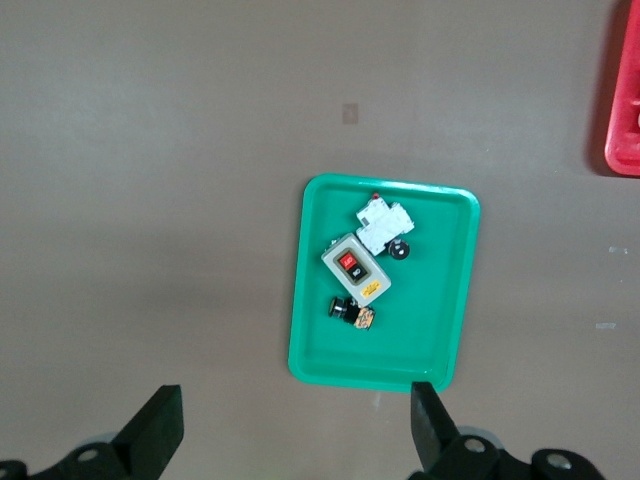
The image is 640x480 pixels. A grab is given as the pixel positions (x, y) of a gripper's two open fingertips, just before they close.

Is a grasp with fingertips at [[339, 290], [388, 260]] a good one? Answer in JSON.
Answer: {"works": true}

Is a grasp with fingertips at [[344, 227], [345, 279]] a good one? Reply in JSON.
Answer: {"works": false, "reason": "finger_hits_object"}

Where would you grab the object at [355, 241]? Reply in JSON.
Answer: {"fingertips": [[335, 281], [375, 249]]}

